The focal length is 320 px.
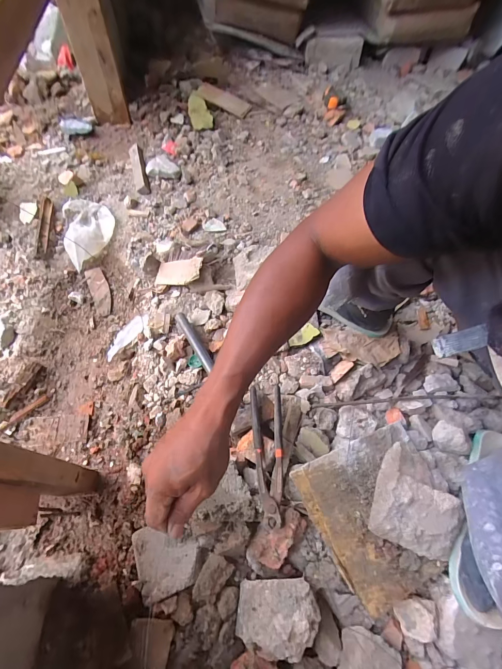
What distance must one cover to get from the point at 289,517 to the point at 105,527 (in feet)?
1.004

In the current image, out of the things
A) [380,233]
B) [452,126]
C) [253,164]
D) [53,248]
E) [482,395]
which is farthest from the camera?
[253,164]

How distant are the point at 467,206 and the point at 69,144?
1091 mm

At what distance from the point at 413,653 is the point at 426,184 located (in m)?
0.599

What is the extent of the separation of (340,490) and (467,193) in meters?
0.427

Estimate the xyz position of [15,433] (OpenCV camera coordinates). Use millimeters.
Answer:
(-424, 179, 569)

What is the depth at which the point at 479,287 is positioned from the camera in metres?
0.335

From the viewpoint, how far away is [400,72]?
4.324ft

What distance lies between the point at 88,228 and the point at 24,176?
0.271 m

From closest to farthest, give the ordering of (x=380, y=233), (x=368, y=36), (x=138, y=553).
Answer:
(x=380, y=233)
(x=138, y=553)
(x=368, y=36)

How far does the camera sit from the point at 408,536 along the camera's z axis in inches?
17.01

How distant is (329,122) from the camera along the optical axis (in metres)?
1.125

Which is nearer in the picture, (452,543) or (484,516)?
(484,516)

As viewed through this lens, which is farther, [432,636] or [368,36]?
[368,36]

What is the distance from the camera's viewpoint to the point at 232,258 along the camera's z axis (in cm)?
77.3

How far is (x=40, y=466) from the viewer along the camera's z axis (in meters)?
0.387

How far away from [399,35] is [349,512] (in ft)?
5.462

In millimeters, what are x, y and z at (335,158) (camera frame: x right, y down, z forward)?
(278, -575, 1032)

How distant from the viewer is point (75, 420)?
1.929 feet

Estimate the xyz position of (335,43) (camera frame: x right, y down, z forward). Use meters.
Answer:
(0.336, -1.154, 1.249)

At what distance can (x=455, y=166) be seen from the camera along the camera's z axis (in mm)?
206

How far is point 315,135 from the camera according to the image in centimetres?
109.3

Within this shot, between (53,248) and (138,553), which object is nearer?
(138,553)
